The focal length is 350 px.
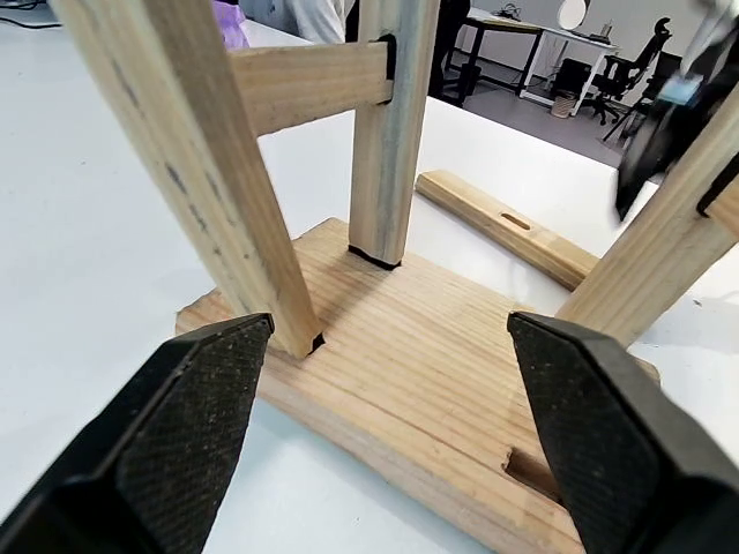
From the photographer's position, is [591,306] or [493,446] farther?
[591,306]

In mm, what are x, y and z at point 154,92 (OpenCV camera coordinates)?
(-56, -52, 87)

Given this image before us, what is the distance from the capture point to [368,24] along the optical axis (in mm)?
169

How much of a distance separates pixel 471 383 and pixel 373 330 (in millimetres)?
58

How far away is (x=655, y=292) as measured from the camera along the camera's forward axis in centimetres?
18.4

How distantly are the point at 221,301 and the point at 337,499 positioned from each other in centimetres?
10.0

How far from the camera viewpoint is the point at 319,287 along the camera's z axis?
8.32 inches

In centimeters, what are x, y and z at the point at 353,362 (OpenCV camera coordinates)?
(-1.2, 3.1, 16.9)

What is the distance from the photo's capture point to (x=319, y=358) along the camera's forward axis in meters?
0.167

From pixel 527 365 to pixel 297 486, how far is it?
11.2cm

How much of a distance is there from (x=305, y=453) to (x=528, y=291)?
0.718ft

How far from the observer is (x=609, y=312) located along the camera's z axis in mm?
199

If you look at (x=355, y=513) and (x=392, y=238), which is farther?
(x=392, y=238)

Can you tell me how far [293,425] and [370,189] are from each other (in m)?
0.143

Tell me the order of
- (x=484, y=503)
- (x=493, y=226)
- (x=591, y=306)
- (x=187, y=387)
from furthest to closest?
(x=493, y=226) > (x=591, y=306) > (x=484, y=503) > (x=187, y=387)

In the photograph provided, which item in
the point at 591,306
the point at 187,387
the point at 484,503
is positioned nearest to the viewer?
the point at 187,387

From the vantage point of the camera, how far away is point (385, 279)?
230 mm

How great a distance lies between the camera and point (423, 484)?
13.9 centimetres

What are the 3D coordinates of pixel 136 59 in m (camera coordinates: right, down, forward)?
(-0.057, -0.057, 0.083)

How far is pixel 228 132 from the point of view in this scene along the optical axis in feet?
0.322

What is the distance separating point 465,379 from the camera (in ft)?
0.571

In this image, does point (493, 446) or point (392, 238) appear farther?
point (392, 238)

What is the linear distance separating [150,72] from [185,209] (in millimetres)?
41
